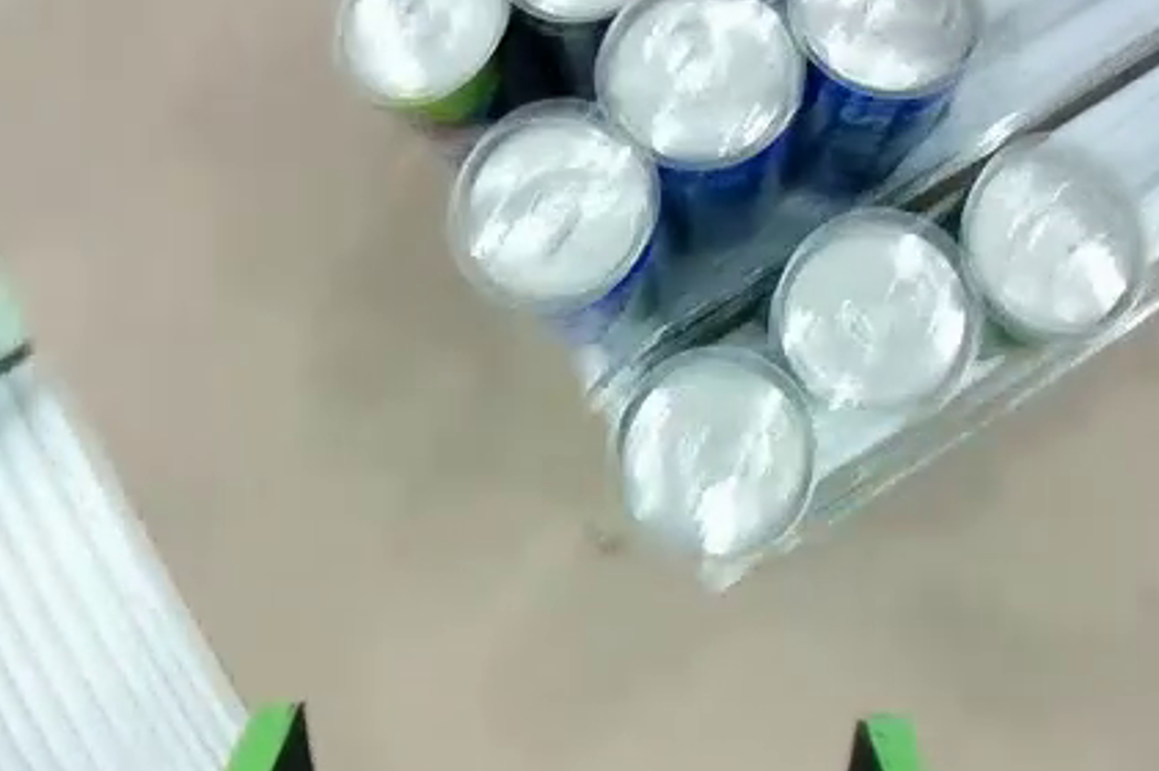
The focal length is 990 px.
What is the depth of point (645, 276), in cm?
27.5
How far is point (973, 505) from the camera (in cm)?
36.4
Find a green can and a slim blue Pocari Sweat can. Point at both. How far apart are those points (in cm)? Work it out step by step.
Green can: at (428, 12), depth ~ 26.4 cm
Slim blue Pocari Sweat can: at (554, 191), depth ~ 24.3 cm
Difference across the image ~ 7.1 cm
Depth difference = 26.4 - 24.3 = 2.1 cm
Distance = sqrt(difference across the image**2 + depth difference**2) = sqrt(7.1**2 + 2.1**2) = 7.4 cm
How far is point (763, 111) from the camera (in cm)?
23.5
